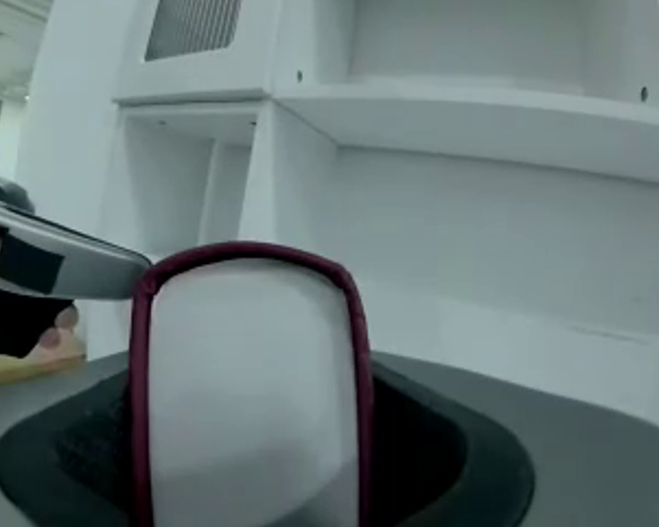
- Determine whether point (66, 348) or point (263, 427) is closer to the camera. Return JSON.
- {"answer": "point (263, 427)"}
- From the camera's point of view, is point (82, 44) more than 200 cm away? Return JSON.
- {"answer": false}
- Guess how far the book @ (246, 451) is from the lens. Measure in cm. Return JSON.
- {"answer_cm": 9.1}
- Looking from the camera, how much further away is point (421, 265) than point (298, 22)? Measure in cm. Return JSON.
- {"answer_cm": 19.2}
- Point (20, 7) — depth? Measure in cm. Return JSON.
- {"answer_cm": 150.3}
